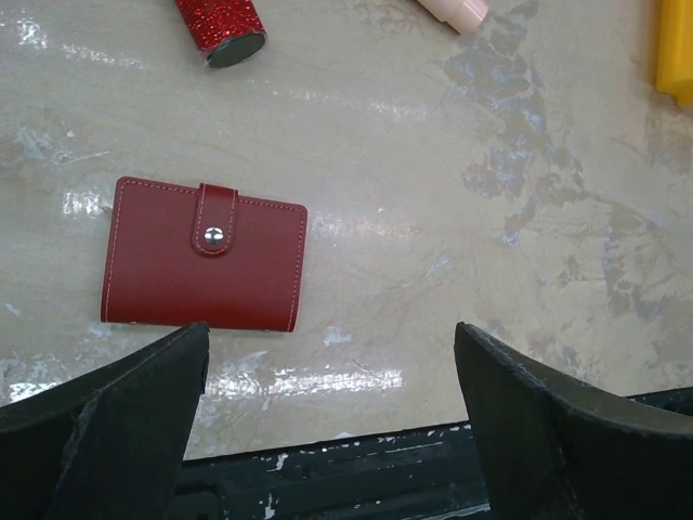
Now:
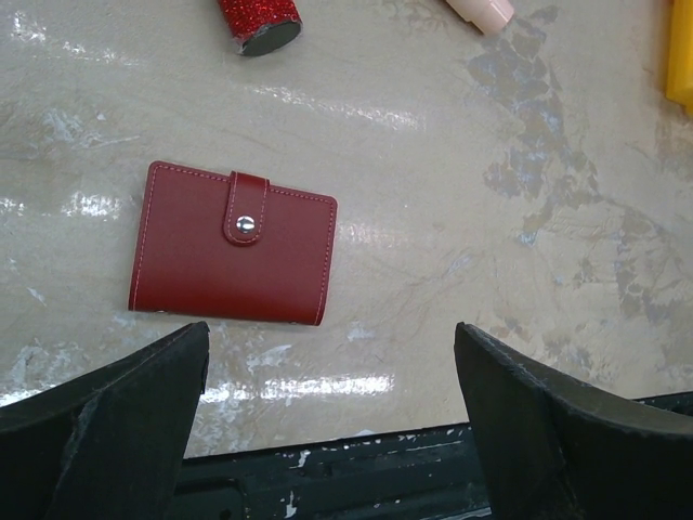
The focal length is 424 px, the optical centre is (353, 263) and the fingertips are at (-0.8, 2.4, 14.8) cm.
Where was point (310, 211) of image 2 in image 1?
[279, 220]
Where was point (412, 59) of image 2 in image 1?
[385, 62]
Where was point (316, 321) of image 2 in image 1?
[289, 327]
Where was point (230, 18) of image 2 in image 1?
[193, 32]
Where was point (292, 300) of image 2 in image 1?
[264, 308]
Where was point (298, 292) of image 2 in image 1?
[270, 299]
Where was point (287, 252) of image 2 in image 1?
[257, 261]
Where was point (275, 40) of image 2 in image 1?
[242, 51]
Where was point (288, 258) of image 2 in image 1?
[258, 267]
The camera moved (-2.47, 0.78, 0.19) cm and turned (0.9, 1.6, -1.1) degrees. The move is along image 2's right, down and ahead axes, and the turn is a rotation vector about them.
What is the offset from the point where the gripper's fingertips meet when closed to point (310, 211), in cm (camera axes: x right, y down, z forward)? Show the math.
Match in image 1: (279, 220)
Lens distortion: small
Corrected for the turn = (279, 220) rotated by (-0.9, -1.6, 1.1) degrees = (268, 225)
Disparity in x = 268 − 310 = -42 px
Pixels from centre = 268 − 353 = -85 px
Depth = (focal length × move right − pixels from centre × move ahead) ÷ disparity = (424 × (-2.47) − (-85) × 0.19) ÷ (-42) = (-1047.28 − (-16.15)) ÷ (-42) = -1031.13 ÷ (-42) = 24.6 cm
Right of the camera = (x − centre x) × depth ÷ focal length = (310 − 353) × 24.6 ÷ 424 = -2.5 cm
Down from the camera = (y − centre y) × depth ÷ focal length = (211 − 263) × 24.6 ÷ 424 = -3.0 cm
From the fingertips = (right, down, depth) − fingertips = (-2.5, -3.0, 24.6) − (-0.8, 2.4, 14.8) = (-1.7, -5.4, 9.8) cm
Would closing now pinch that exact spot? no
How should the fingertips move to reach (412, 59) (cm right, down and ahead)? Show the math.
Match in image 1: (385, 62)
Lens distortion: small
Corrected for the turn = (385, 62) rotated by (-0.9, -1.6, 1.1) degrees = (377, 71)
Disparity in x = 377 − 412 = -35 px
Pixels from centre = 377 − 353 = 24 px
Depth = (focal length × move right − pixels from centre × move ahead) ÷ disparity = (424 × (-2.47) − 24 × 0.19) ÷ (-35) = (-1047.28 − 4.56) ÷ (-35) = -1051.84 ÷ (-35) = 30.1 cm
Right of the camera ≈ 4.2 cm
Down from the camera ≈ -14.6 cm
From the fingertips = (right, down, depth) − fingertips = (4.2, -14.6, 30.1) − (-0.8, 2.4, 14.8) = (5.0, -17.0, 15.3) cm
Would closing now pinch that exact spot? no
